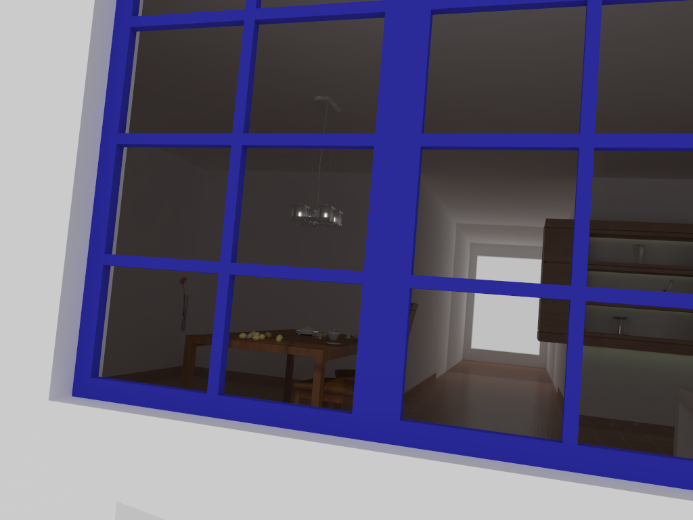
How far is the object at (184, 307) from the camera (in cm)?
407.3
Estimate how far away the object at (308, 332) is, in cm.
474.1
